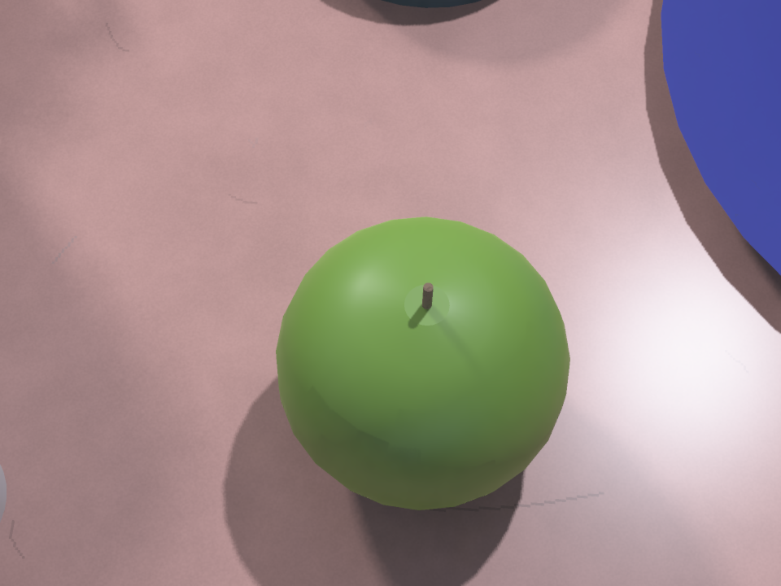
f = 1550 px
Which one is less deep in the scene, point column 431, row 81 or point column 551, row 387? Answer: point column 551, row 387
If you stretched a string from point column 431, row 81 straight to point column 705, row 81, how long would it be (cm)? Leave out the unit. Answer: 8.8
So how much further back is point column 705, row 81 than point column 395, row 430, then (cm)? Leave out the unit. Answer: 10.4
